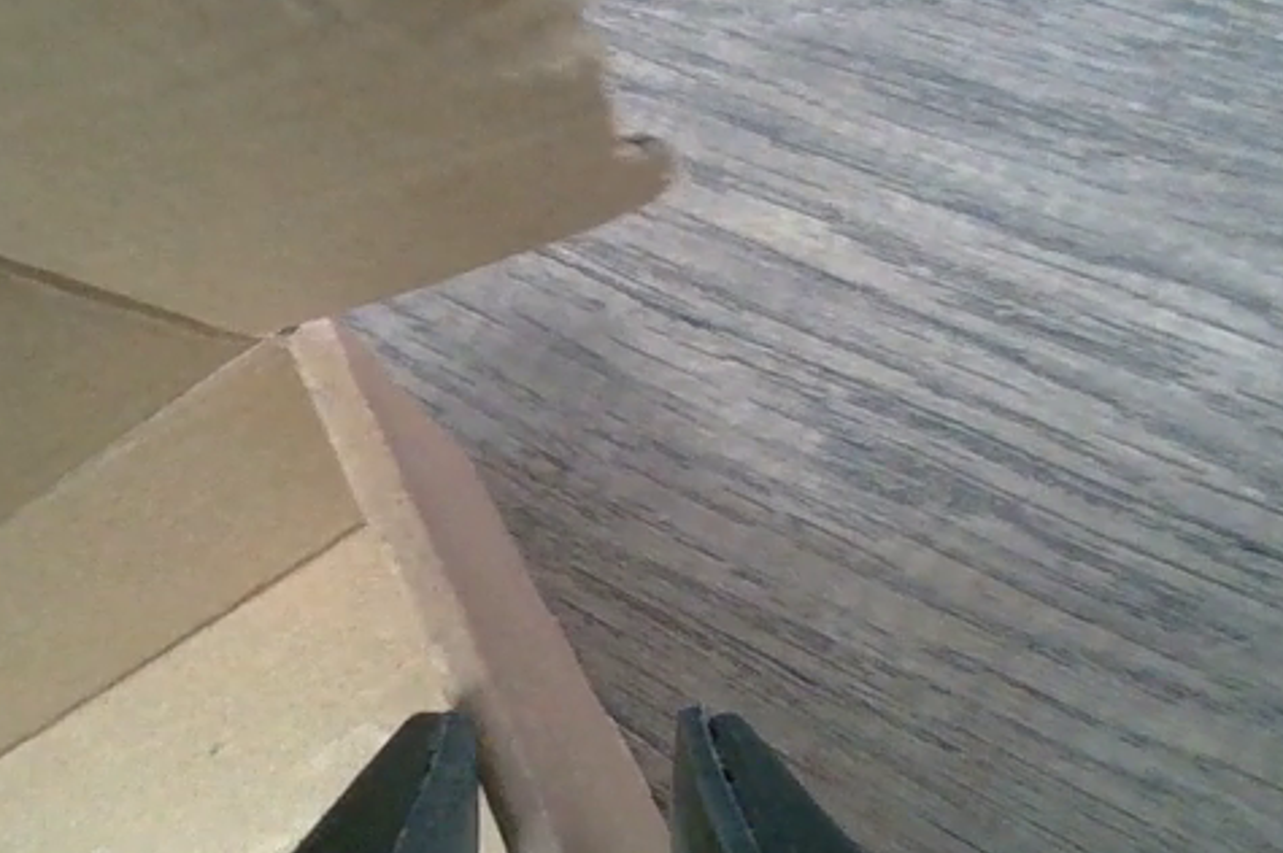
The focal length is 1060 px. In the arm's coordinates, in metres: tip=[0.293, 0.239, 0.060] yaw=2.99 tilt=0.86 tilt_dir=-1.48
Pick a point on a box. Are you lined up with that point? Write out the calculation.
Box: at (90, 557)
Spot straight below the gripper: (574, 777)
Gap right in the picture ≈ -0.061 m
Gap up in the picture ≈ 0.025 m
Picture right, in the arm's axes = (cos(yaw), sin(yaw)) = (cos(2.99), sin(2.99)) = (-0.989, 0.151)
Picture up, in the arm's axes = (-sin(yaw), cos(yaw)) = (-0.151, -0.989)
Move = gap right * picture right + gap up * picture up = -0.061 * (-0.989, 0.151) + 0.025 * (-0.151, -0.989) = (0.057, -0.034) m
Target = tip + move = (0.293, 0.239) + (0.057, -0.034) = (0.350, 0.205) m
Distance to move = sqrt(0.057^2 + (-0.034)^2) = 0.066 m
Lined up (within 0.02 m)? 0.066 >= 0.02, so no
